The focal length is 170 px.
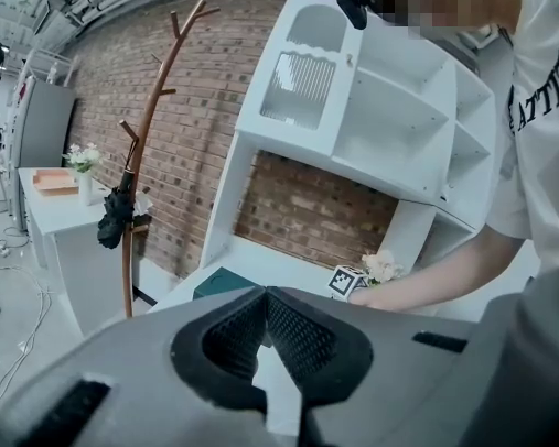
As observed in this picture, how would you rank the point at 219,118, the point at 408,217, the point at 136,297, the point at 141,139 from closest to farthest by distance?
the point at 141,139 < the point at 408,217 < the point at 219,118 < the point at 136,297

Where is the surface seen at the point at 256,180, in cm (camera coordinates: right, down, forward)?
(-11.1, -21.2, 78.4)

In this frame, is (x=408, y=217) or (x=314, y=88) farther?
(x=408, y=217)

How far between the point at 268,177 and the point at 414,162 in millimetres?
655

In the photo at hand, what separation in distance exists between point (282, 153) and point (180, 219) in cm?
68.8

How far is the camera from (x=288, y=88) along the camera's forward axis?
0.405m

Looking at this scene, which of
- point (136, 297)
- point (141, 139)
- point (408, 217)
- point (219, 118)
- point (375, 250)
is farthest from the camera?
point (136, 297)

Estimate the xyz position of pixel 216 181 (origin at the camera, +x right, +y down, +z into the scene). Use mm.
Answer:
(-324, -218, 803)

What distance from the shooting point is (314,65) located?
0.378 m

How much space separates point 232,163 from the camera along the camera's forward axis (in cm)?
49.3

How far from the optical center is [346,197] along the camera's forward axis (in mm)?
771

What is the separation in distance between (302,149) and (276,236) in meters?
0.485

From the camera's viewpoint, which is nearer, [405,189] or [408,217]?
[405,189]

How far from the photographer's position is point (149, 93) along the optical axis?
0.696 metres

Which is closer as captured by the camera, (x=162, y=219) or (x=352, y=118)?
(x=352, y=118)

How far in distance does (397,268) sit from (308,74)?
26.89 inches

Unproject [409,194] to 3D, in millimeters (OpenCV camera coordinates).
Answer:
(444, -89, 491)

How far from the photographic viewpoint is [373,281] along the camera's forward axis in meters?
0.541

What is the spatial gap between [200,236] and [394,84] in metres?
1.097

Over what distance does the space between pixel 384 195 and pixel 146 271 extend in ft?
5.149

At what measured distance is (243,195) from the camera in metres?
0.807

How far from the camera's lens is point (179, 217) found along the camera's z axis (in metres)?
0.868

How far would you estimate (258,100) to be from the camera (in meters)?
0.412
